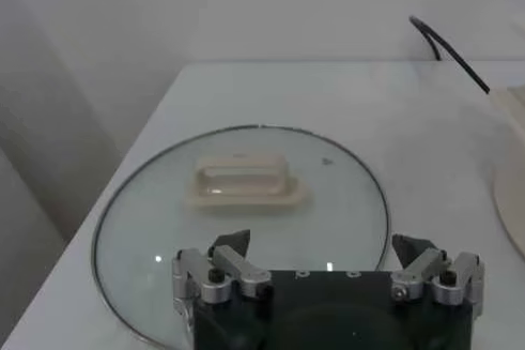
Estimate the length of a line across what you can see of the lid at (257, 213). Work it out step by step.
Actual size: about 27.3 cm
Edge pixels: (96, 280), (367, 169)
Apparent size = sqrt((367 - 96)^2 + (280 - 169)^2) = 293 px
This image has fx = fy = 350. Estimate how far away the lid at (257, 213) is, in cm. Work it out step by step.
Depth = focal length * actual size / apparent size = 350 * 27.3 / 293 = 32.6 cm
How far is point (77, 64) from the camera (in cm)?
60.4
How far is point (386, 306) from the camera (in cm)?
13.7
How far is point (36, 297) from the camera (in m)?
0.279
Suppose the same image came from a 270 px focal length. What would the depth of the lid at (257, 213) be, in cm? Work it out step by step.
Depth = focal length * actual size / apparent size = 270 * 27.3 / 293 = 25.2 cm
